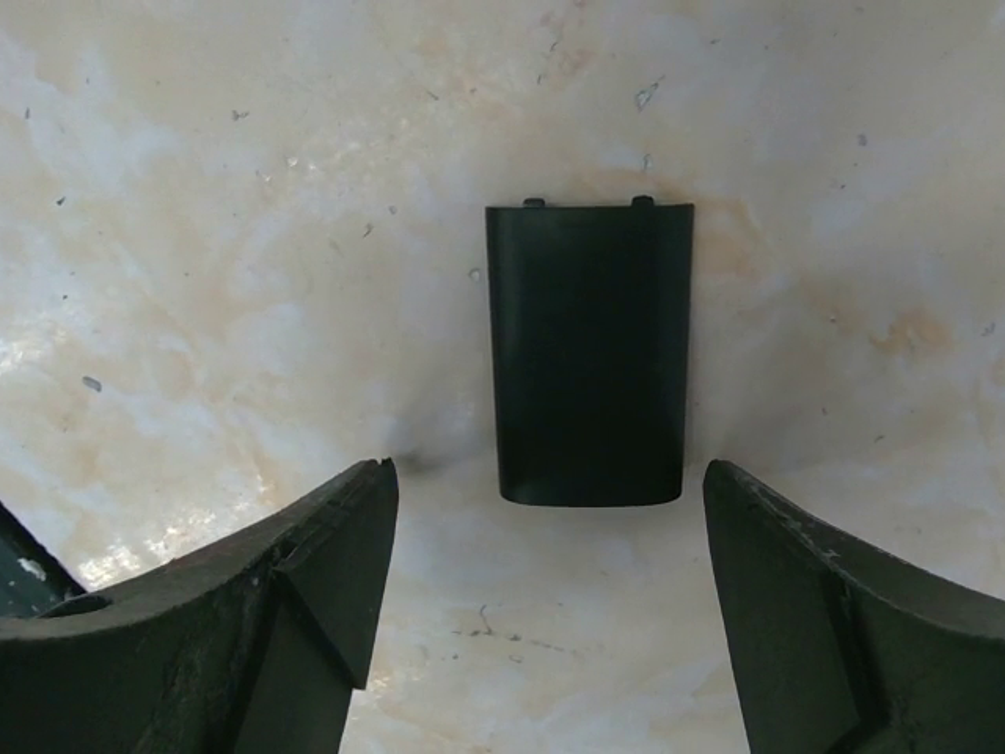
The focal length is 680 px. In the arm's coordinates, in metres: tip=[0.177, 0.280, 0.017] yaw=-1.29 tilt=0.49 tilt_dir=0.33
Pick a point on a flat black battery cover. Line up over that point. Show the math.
Flat black battery cover: at (586, 354)
Going straight down, the gripper lands at: (544, 475)
Error right in the image ≈ 0.008 m
Error up in the image ≈ 0.029 m
Image right, in the arm's axes = (cos(yaw), sin(yaw)) = (cos(-1.29), sin(-1.29)) = (0.277, -0.961)
Image up, in the arm's axes = (-sin(yaw), cos(yaw)) = (0.961, 0.277)
Move = error right × image right + error up × image up = 0.008 × (0.277, -0.961) + 0.029 × (0.961, 0.277) = (0.030, 0.000) m
Target = tip + move = (0.177, 0.280) + (0.030, 0.000) = (0.207, 0.280) m
Distance to move = √(0.030² + 0.000²) = 0.030 m
Lined up already (within 0.02 m)? 0.030 ≥ 0.02, so no
